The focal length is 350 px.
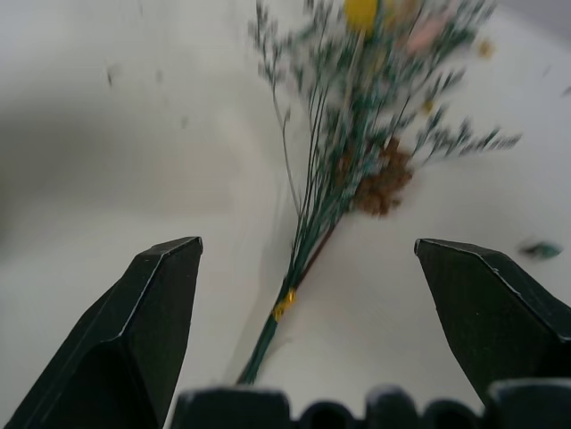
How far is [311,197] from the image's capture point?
20.5cm

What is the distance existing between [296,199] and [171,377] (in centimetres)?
14.1

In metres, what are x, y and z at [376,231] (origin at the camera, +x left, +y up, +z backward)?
(-0.056, -0.010, -0.208)

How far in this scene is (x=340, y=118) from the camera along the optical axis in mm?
214

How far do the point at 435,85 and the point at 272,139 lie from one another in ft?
0.379

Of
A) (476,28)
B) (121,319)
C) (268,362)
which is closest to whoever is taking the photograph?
(121,319)

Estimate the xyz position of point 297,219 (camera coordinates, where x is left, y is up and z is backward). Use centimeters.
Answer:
(-0.9, -0.3, -20.2)

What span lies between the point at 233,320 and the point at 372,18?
0.176m

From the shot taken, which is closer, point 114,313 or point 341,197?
point 114,313

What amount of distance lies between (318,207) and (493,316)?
0.446 ft

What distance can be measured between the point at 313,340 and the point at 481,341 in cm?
12.4

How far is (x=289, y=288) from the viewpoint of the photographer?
0.187 m

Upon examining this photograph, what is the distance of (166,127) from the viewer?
203mm

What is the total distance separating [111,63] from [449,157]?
0.214m

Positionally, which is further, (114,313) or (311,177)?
(311,177)

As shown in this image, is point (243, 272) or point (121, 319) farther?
point (243, 272)

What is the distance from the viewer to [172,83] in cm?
20.9

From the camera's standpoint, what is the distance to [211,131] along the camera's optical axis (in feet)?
0.677

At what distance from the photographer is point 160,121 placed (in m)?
0.203

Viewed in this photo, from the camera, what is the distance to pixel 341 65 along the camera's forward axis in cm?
21.5

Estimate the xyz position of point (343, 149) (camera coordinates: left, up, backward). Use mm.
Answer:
(-37, 38, -209)

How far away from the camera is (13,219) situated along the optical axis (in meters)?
0.176

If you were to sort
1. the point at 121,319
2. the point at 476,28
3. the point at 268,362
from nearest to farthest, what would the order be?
1. the point at 121,319
2. the point at 268,362
3. the point at 476,28
